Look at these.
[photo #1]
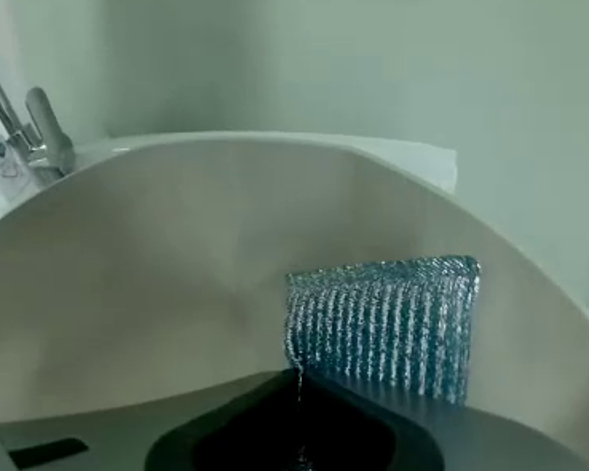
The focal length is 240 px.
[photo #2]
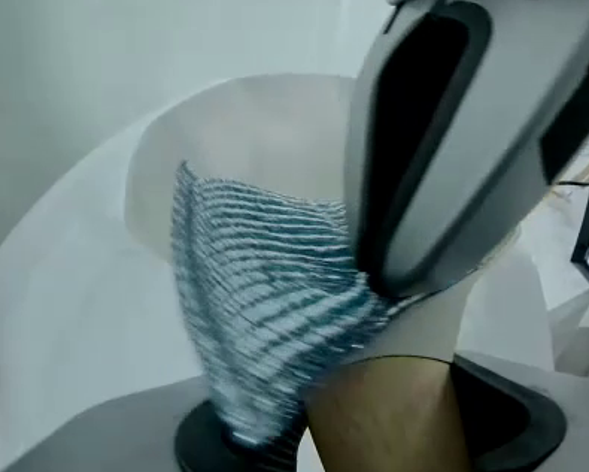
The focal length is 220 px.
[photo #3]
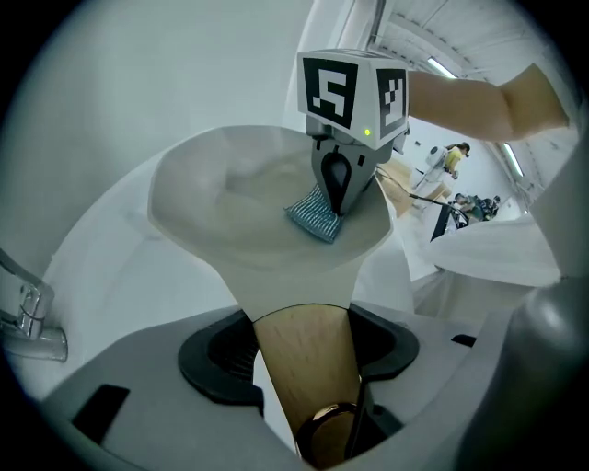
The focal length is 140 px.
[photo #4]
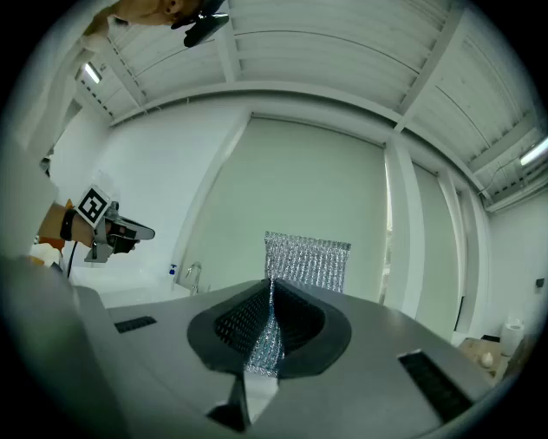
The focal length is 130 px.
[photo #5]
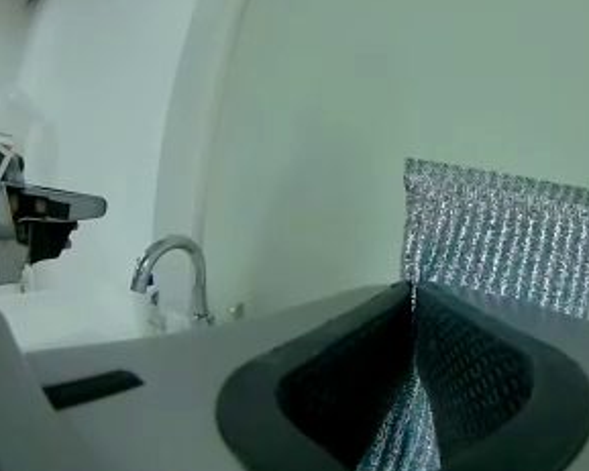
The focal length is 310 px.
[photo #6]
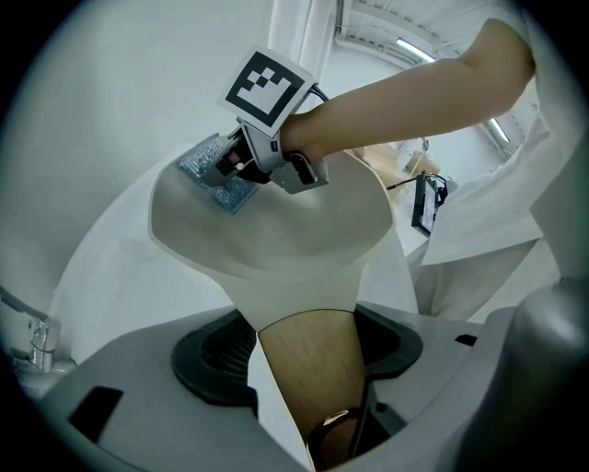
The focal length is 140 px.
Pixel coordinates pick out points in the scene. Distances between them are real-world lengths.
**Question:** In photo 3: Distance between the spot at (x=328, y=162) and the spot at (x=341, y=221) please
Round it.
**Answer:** about 9 cm

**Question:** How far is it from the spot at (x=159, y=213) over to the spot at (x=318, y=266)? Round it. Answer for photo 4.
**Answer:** about 110 cm

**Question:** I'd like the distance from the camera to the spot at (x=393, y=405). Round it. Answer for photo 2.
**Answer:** about 5 cm

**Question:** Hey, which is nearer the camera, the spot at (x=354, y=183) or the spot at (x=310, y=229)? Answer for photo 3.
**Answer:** the spot at (x=354, y=183)

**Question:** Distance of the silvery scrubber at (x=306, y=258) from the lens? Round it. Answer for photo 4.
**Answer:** about 12 cm

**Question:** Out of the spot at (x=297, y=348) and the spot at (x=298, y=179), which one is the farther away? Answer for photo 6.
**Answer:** the spot at (x=298, y=179)

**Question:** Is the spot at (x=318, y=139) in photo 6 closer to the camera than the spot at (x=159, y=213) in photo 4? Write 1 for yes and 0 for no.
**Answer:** 1

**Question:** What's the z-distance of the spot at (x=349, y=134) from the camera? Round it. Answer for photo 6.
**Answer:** about 11 cm

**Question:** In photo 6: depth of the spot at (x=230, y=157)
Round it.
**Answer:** about 14 cm

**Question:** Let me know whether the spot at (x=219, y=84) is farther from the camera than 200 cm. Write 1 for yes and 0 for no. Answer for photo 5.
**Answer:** 0

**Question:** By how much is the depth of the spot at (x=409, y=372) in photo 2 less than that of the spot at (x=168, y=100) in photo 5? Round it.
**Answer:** 67 cm

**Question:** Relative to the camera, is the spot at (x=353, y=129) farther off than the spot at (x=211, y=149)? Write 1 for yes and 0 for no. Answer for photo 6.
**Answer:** 0

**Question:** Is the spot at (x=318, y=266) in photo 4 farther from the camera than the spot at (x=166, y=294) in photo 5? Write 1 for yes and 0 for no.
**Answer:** 0

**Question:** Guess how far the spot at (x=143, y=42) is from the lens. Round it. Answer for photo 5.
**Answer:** about 81 cm

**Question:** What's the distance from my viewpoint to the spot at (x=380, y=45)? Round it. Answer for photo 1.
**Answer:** about 24 cm

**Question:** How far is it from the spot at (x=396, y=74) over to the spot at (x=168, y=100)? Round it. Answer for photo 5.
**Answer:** about 55 cm

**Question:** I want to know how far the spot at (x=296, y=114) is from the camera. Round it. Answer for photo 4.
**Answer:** about 115 cm

